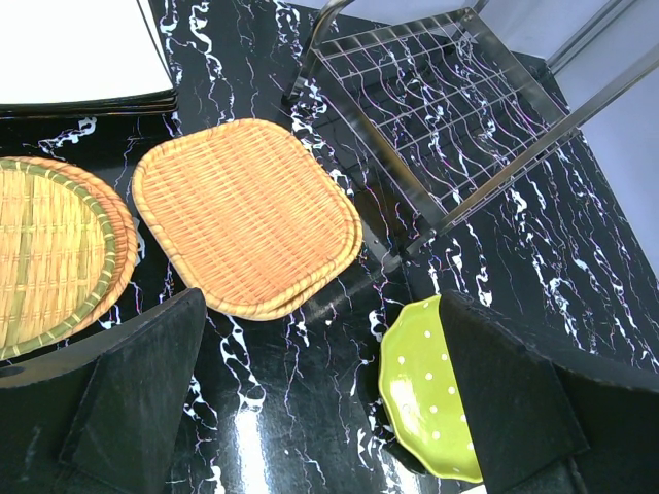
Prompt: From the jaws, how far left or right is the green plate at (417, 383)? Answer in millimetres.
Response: right: 95

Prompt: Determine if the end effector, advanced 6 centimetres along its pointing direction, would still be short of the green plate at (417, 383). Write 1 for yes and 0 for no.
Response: 1

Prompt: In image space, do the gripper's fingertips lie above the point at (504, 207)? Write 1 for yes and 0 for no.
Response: 0

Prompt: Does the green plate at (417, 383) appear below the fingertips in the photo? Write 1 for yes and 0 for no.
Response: 1

